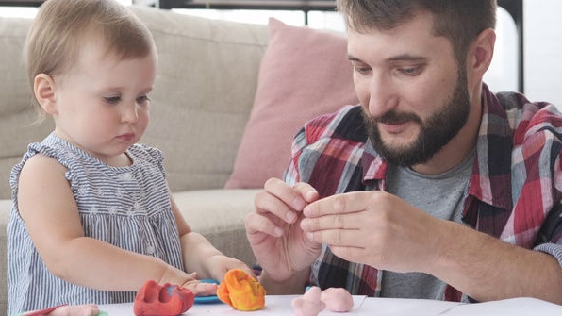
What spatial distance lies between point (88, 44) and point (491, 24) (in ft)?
2.44

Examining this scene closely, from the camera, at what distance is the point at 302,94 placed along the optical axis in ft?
9.00

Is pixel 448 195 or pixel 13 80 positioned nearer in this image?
pixel 448 195

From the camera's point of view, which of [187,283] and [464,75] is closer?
[187,283]

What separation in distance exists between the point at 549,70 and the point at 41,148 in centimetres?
307

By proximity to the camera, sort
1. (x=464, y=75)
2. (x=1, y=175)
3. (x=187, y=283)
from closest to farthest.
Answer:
(x=187, y=283)
(x=464, y=75)
(x=1, y=175)

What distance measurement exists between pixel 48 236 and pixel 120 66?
0.31 m

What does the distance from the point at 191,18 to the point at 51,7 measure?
147cm

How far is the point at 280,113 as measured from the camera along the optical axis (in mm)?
2737

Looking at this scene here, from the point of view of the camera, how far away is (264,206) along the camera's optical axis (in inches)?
47.7

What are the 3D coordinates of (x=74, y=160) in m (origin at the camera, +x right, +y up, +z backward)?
(-0.36, 0.00, -1.44)

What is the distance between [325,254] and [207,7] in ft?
7.52

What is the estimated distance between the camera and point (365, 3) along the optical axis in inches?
56.0

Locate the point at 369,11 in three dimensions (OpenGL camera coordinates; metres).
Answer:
(0.15, 0.25, -1.42)

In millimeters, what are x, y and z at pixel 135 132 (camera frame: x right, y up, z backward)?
(-260, 45, -1482)

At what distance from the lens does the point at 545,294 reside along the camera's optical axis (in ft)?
3.93

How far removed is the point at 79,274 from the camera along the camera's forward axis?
1.31 m

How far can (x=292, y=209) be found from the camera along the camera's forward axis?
1.20 m

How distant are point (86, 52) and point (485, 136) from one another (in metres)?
0.72

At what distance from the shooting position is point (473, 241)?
3.88 ft

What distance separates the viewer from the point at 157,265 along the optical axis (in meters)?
1.32

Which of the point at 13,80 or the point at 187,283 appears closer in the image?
the point at 187,283

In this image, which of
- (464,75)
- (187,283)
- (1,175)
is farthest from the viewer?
(1,175)
